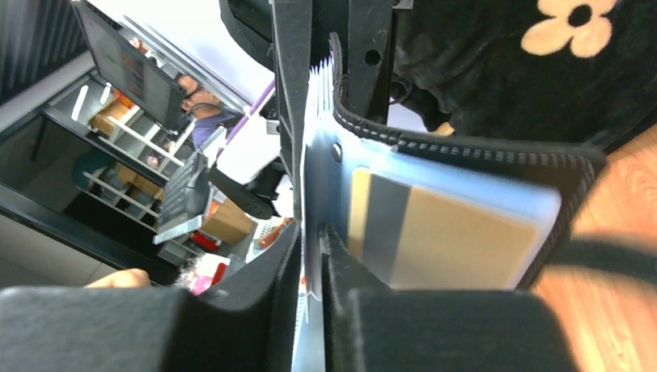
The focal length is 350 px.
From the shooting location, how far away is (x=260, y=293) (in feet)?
0.24

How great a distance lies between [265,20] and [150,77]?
0.45 metres

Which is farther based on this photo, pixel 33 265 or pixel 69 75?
pixel 69 75

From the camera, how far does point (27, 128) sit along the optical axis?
3848 millimetres

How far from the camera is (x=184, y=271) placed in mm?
3806

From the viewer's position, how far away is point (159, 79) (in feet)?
1.93

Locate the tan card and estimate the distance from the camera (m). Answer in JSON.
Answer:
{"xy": [464, 247], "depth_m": 0.118}

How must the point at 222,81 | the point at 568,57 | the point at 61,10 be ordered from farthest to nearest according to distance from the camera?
the point at 61,10
the point at 222,81
the point at 568,57

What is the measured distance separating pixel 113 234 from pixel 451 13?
16.099ft

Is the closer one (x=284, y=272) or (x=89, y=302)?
(x=89, y=302)

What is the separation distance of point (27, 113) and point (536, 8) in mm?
4735

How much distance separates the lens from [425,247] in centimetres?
12.1

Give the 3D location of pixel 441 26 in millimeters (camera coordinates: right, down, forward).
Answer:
(129, -183, 396)

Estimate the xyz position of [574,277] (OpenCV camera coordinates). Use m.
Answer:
(0.292, 0.109, 0.411)

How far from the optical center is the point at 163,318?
0.03m

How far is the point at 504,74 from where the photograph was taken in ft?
1.38

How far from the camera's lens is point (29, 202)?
11.342 ft

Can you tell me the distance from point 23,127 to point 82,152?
759 mm
